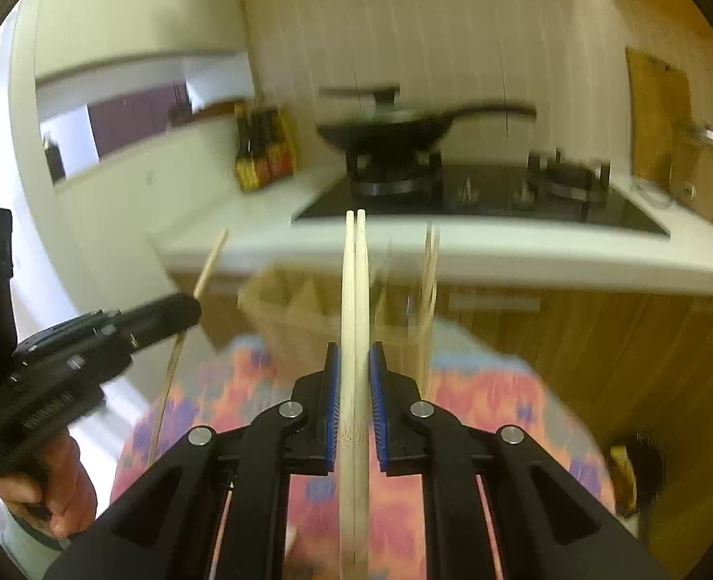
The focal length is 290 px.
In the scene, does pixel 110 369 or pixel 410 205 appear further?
pixel 410 205

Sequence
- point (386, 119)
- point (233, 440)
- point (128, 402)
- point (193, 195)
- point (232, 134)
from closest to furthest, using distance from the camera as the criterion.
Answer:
point (233, 440) → point (386, 119) → point (128, 402) → point (193, 195) → point (232, 134)

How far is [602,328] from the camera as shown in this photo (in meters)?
0.368

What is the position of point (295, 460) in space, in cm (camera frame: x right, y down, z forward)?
(-1.6, 4.5, 6.7)

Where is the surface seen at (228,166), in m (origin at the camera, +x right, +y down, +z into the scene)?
(-0.386, -0.370, 0.769)

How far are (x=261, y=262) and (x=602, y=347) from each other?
636 millimetres

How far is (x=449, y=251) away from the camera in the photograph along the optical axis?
0.365 m

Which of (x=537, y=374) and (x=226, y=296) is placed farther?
(x=226, y=296)

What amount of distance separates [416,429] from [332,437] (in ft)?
0.078

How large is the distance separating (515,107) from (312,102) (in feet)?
2.367

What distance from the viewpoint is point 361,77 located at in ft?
2.403

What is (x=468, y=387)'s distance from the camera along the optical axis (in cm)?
31.4

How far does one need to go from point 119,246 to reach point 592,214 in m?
0.930

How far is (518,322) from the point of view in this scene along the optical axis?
1.345 feet

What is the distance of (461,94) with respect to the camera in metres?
0.681

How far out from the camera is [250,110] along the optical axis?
713mm

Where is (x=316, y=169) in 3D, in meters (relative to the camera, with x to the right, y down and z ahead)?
(-0.137, -0.406, 0.926)

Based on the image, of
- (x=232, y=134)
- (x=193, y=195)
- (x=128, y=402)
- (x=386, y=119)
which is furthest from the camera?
(x=232, y=134)

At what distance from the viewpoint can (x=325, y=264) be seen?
0.435m

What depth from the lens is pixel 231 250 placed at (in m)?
0.484

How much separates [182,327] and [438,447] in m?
0.127

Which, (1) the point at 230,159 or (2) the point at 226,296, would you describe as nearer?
(2) the point at 226,296

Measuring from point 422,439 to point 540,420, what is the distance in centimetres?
28.2
